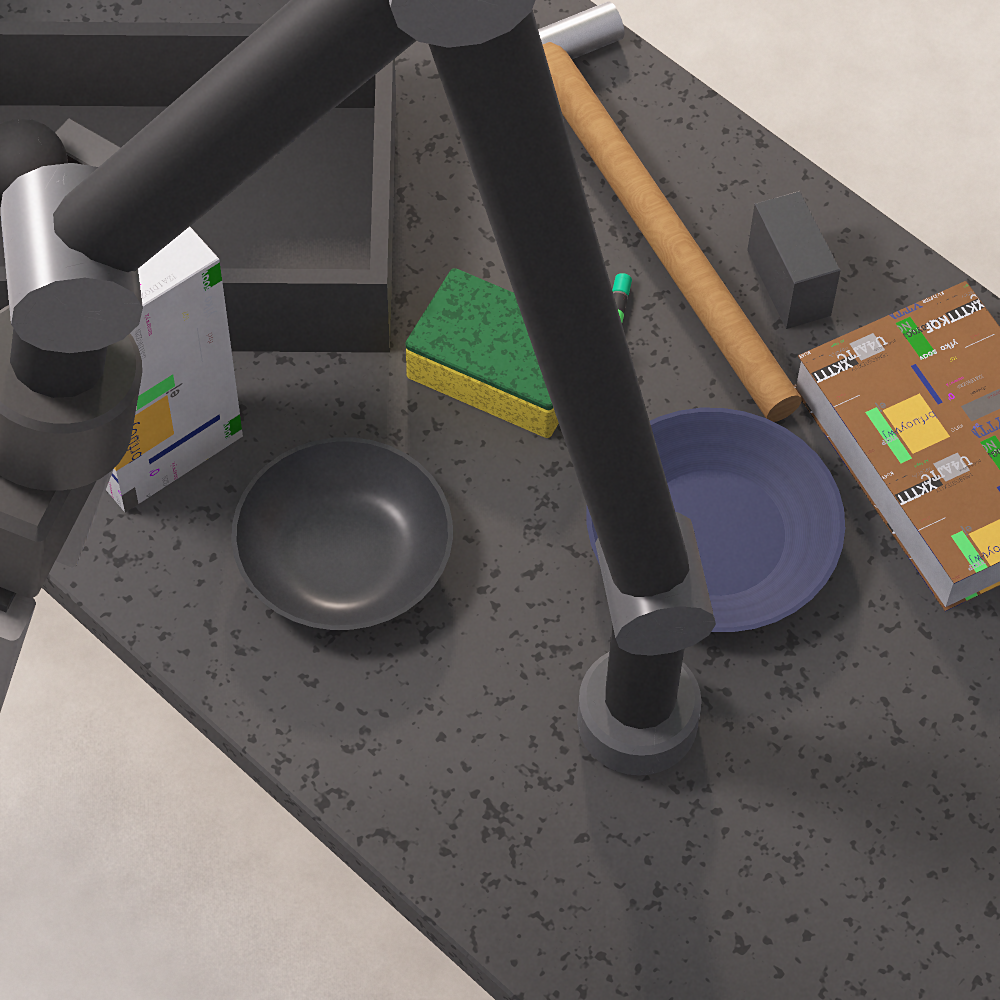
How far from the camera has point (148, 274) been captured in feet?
4.933

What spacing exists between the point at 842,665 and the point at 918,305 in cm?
24.0

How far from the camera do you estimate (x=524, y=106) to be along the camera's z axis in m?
1.037

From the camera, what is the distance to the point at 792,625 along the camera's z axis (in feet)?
5.291

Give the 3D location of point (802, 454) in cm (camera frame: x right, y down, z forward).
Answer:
(18.2, -2.7, 164.8)

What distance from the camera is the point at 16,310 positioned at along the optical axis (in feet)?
3.594

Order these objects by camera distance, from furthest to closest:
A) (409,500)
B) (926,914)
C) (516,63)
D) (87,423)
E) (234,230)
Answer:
(234,230) > (409,500) > (926,914) > (87,423) > (516,63)

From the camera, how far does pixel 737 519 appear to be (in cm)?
164.4

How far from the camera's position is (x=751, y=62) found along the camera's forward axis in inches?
105.05

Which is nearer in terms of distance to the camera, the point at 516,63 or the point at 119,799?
the point at 516,63

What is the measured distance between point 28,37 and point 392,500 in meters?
0.387

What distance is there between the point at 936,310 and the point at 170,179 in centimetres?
74.3

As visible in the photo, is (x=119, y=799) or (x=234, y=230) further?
(x=119, y=799)

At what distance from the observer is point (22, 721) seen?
7.559ft

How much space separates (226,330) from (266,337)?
0.399 feet

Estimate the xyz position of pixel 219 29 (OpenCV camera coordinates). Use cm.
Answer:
(-17.8, -29.9, 173.7)

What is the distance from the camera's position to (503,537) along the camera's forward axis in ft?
5.381
